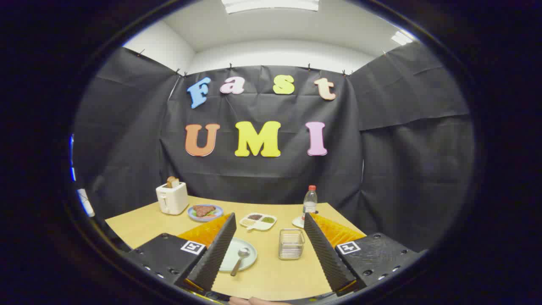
**Question:** Camera distance of the spoon at pixel [242, 254]? Answer in inches. Digits only.
**Answer:** 11.9

**Question:** What's the camera's distance to the surface at [327, 109]? Answer in inches. Digits only.
**Answer:** 41.1

**Question:** distance camera the surface at [326, 195]
Answer in inches. Digits only.
**Answer:** 39.9

**Question:** distance from camera to the surface at [275, 220]? Answer in inches. Digits only.
**Answer:** 23.5

**Question:** how far away is the surface at [340, 115] from the camera in this shot
Answer in inches. Digits only.
**Answer:** 40.6

**Question:** Camera-to-surface at [343, 199] range? Answer in inches. Digits only.
**Answer:** 37.8

**Question:** Estimate the camera's range to the surface at [225, 169]. Answer in inches. Digits only.
**Answer:** 39.6

